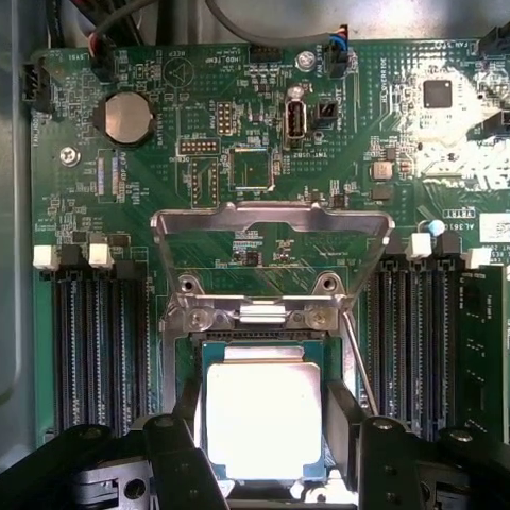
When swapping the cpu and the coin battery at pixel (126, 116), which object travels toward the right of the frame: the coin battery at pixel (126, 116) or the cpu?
the coin battery
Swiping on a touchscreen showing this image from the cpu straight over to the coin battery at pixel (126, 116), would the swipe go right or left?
left
